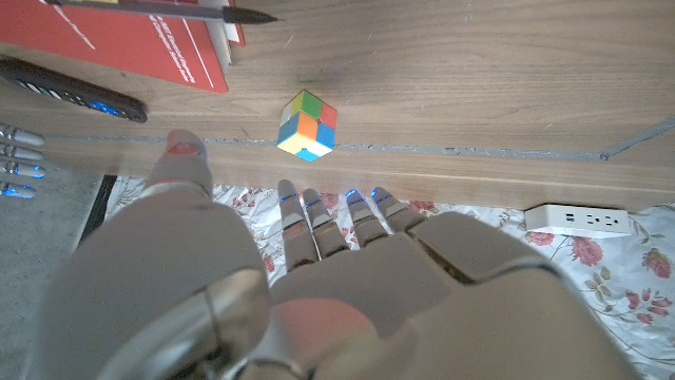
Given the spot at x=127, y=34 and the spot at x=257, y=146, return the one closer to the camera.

That's the spot at x=127, y=34.

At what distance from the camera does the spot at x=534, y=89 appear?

About 21.2 cm from the camera.

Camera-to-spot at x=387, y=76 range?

Depth: 22.3 cm.

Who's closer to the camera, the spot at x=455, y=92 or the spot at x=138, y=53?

Pretty sure it's the spot at x=138, y=53.

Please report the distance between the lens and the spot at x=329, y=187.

Roughly 56.8 cm.

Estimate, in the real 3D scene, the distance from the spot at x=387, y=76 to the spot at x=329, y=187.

The distance is about 36.1 cm.

